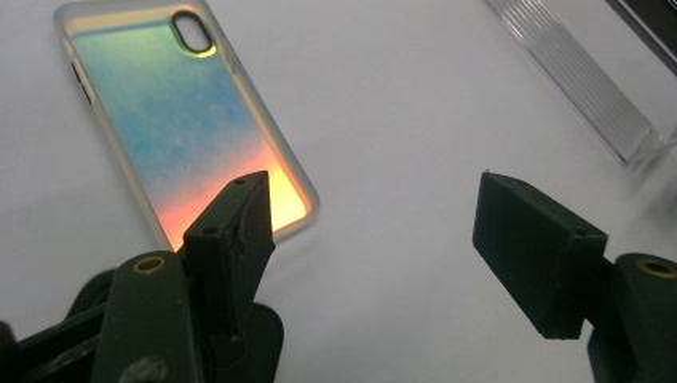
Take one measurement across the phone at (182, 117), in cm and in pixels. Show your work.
Physical span ≈ 7.9 cm
Edges: (115, 151), (251, 83)
Apparent span = √((251 − 115)² + (151 − 83)²) = 152 px
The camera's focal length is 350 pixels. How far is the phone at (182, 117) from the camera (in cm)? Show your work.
Depth = focal length × physical span / apparent span = 350 × 7.9 / 152 = 18.2 cm
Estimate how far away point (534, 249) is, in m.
0.08
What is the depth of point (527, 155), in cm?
26.2
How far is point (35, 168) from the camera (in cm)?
14.3
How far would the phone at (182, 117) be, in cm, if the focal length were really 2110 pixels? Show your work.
Depth = focal length × physical span / apparent span = 2110 × 7.9 / 152 = 109.7 cm
